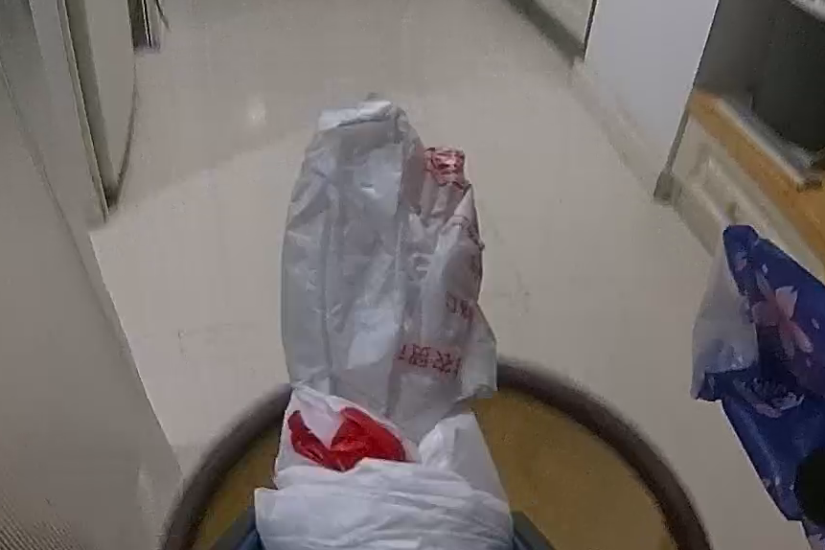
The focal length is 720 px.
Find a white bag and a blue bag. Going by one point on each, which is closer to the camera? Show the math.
White bag: at (387, 331), depth ~ 14.4 cm
Blue bag: at (797, 374), depth ~ 18.2 cm
Depths: 14.4 < 18.2
Closer to the camera: white bag
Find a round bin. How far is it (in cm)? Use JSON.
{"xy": [589, 482], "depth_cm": 37.1}
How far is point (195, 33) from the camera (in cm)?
173.3
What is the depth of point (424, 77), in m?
1.61
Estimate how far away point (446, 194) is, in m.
0.16
